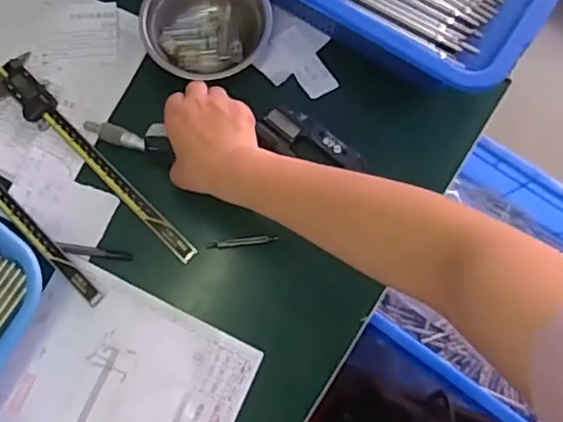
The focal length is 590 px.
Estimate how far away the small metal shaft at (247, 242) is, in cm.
57.1
